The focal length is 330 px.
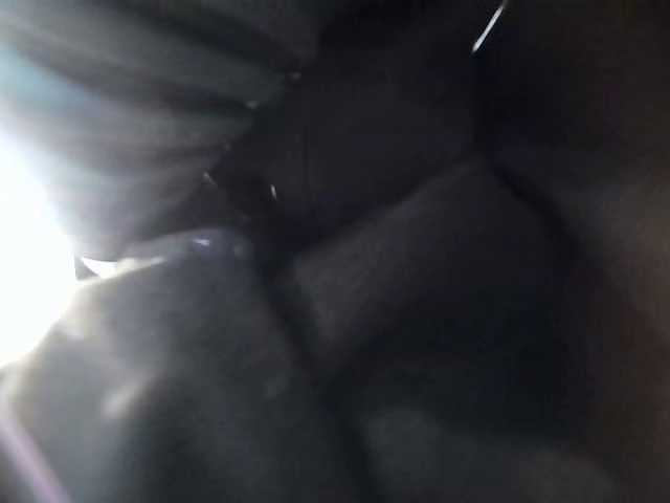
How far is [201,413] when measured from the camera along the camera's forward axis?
2.12 inches

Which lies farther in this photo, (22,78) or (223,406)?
(22,78)

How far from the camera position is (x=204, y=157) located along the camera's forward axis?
2.93 inches

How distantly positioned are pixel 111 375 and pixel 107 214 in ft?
0.112

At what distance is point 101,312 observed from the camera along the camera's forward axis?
6.2 centimetres

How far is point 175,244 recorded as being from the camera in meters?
0.074

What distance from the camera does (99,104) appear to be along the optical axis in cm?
7.2

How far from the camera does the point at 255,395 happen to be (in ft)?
0.187

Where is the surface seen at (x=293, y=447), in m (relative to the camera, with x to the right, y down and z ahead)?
(-0.004, 0.029, 0.053)

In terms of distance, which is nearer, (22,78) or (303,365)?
(303,365)

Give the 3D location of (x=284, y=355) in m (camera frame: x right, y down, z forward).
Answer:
(-0.006, 0.017, 0.063)

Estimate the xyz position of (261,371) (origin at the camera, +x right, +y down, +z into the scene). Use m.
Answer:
(-0.010, 0.019, 0.060)

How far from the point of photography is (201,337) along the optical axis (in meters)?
0.063

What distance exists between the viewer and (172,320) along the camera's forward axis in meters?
0.063

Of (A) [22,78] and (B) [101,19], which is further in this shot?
(A) [22,78]

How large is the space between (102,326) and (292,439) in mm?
40

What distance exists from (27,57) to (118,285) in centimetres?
4.5

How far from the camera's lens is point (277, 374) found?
0.060 m

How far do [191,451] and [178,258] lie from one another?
0.038 metres

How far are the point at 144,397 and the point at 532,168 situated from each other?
0.363ft
